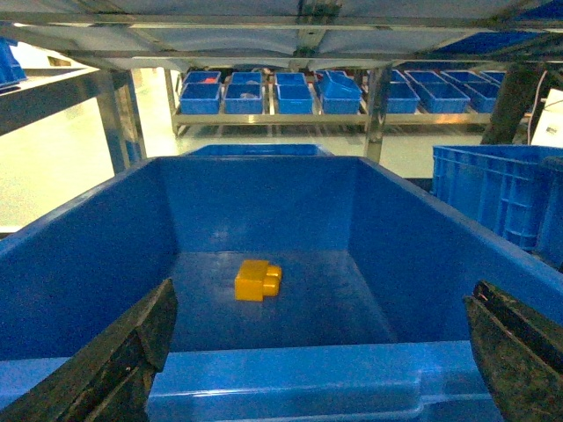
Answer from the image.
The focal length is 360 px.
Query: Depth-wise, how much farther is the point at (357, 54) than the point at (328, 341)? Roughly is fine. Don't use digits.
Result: twenty-four centimetres
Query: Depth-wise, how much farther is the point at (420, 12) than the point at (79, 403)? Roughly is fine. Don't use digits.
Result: thirty-four centimetres
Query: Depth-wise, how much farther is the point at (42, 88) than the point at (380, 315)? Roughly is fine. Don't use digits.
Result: twenty-three centimetres
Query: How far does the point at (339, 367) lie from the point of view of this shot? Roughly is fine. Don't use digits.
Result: fourteen centimetres
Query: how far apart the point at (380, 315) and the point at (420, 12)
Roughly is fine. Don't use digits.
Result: thirty-seven centimetres
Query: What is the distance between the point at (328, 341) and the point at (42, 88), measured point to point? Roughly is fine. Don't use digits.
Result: seventy-one centimetres
